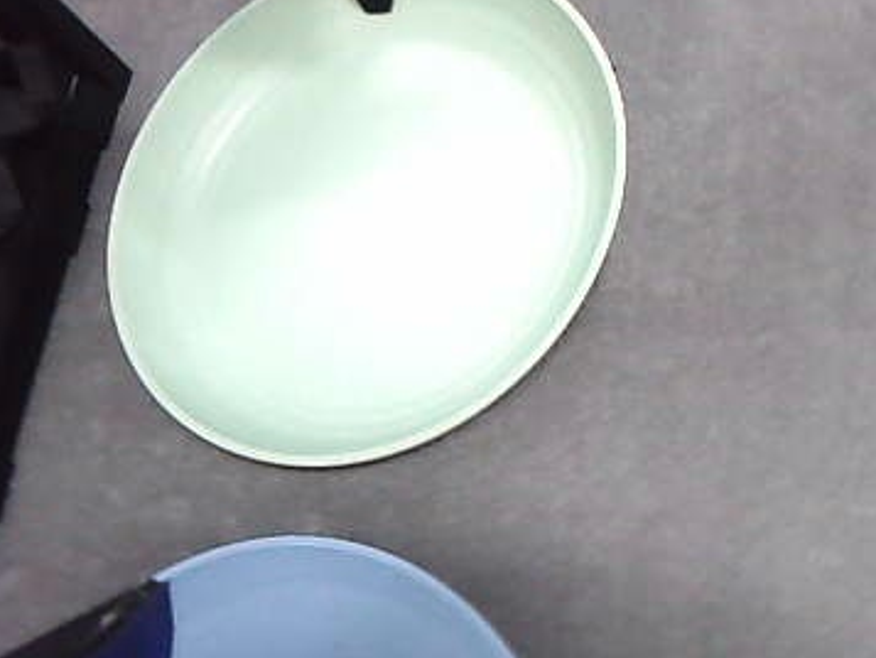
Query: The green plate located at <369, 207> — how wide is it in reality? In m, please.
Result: ~0.203 m.
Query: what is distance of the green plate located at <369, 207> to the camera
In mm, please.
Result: ~423 mm.
